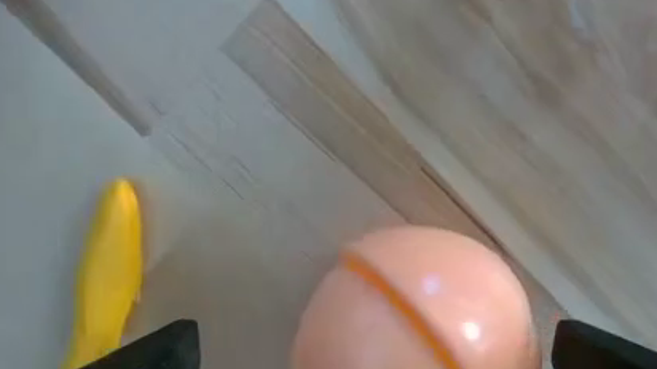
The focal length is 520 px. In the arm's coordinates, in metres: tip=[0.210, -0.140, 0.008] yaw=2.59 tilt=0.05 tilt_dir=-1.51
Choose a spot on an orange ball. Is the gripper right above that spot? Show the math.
Orange ball: pixel (417, 361)
Going straight down, the gripper lands at: (390, 347)
Gap right in the image ≈ 0.004 m
Gap up in the image ≈ 0.006 m, ignoring height (the point only appears below the landing spot because of the viewpoint)
Image right, in the arm's axes = (cos(yaw), sin(yaw)) = (cos(2.59), sin(2.59)) = (-0.852, 0.524)
Image up, in the arm's axes = (-sin(yaw), cos(yaw)) = (-0.524, -0.852)
Move = gap right · image right + gap up · image up = 0.004 · (-0.852, 0.524) + 0.006 · (-0.524, -0.852) = (-0.007, -0.003) m
Target = tip + move = (0.210, -0.140) + (-0.007, -0.003) = (0.203, -0.143) m
Length of the move = √((-0.007)² + (-0.003)²) = 0.008 m
Lined up (within 0.02 m)? 0.008 < 0.02, so yes
